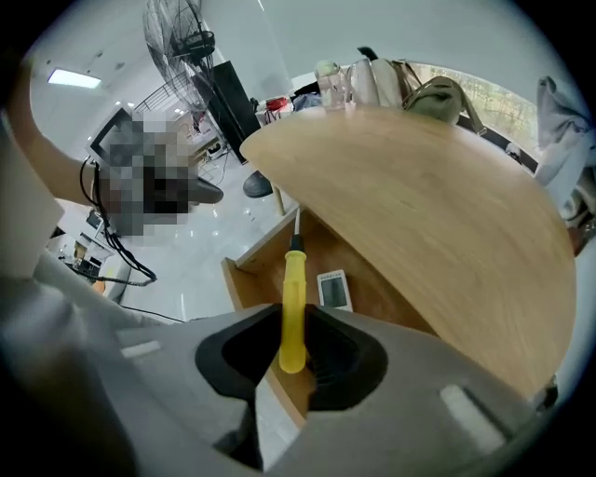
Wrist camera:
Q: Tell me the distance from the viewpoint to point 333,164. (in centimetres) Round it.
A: 21 centimeters
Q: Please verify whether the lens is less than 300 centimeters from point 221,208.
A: Yes
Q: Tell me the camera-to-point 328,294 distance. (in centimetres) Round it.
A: 19 centimeters
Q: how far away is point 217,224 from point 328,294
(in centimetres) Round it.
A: 104 centimeters
